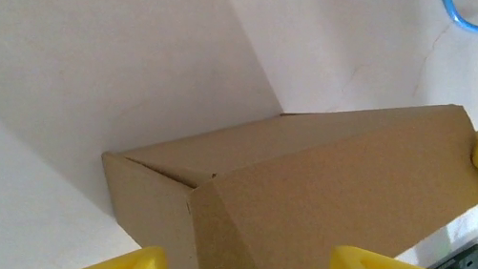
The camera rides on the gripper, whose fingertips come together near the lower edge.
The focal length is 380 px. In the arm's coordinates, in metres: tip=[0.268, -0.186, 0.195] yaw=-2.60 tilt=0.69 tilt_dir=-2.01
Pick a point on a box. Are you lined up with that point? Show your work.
Box: at (248, 205)
Going straight down, the gripper lands at: (197, 232)
Error right in the picture ~ 0.016 m
Error up in the picture ~ 0.007 m
Picture right, in the arm's axes = (cos(yaw), sin(yaw)) = (cos(-2.60), sin(-2.60)) = (-0.857, -0.516)
Picture up, in the arm's axes = (-sin(yaw), cos(yaw)) = (0.516, -0.857)
Move = error right * picture right + error up * picture up = 0.016 * (-0.857, -0.516) + 0.007 * (0.516, -0.857) = (-0.010, -0.014) m
New position = tip + move = (0.268, -0.186) + (-0.010, -0.014) = (0.258, -0.200) m
Length of the move = sqrt((-0.010)**2 + (-0.014)**2) = 0.017 m
Lined up (within 0.02 m)? 0.017 < 0.02, so yes
